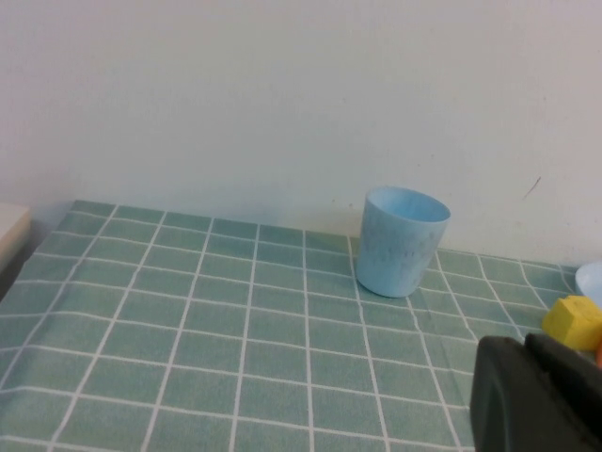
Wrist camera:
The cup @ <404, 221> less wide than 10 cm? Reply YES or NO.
YES
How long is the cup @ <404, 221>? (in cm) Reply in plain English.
Approximately 10.8 cm.
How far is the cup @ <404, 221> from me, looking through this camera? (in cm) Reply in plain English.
Around 48.5 cm.
